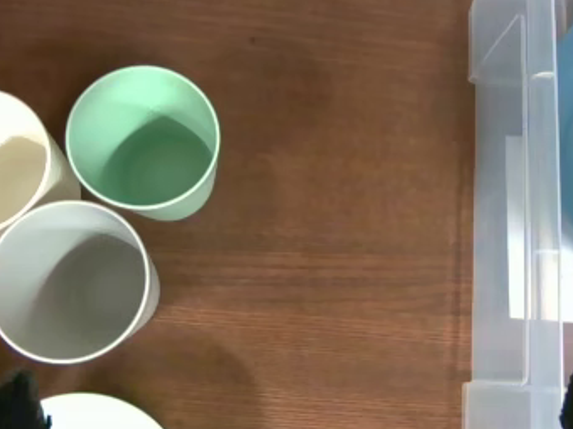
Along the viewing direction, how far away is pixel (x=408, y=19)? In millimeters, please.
It's 394 mm away.
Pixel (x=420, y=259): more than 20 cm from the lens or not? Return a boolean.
true
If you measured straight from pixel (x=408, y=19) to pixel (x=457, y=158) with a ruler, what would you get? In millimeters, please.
Roughly 111 mm in a straight line.
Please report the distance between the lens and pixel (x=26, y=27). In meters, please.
Around 0.384 m.
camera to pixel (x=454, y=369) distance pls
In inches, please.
Estimated at 13.4 in.
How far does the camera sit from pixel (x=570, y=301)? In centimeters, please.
Roughly 35.0 cm.
